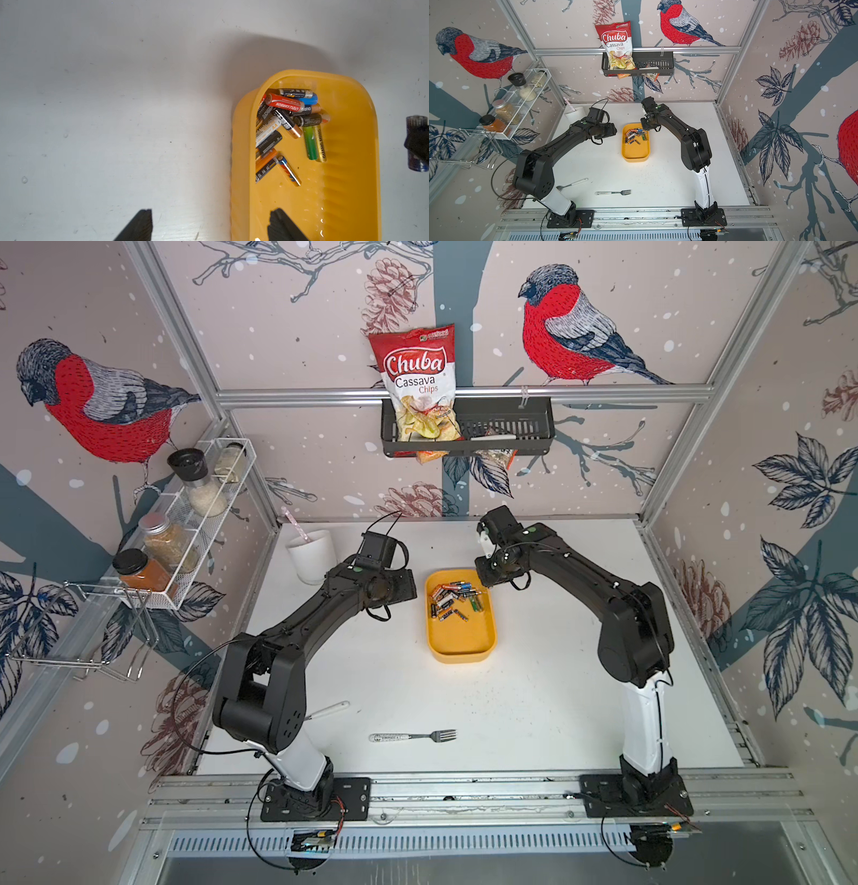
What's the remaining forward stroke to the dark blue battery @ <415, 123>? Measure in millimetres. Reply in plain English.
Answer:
Projected onto the approach axis, the distance from the fingertips to the dark blue battery @ <415, 123> comes to 84 millimeters.
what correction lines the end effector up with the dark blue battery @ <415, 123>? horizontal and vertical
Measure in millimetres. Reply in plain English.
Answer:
Aiming the tool tip at the dark blue battery @ <415, 123> without moving forward requires 186 millimeters to the right and 2 millimeters up.
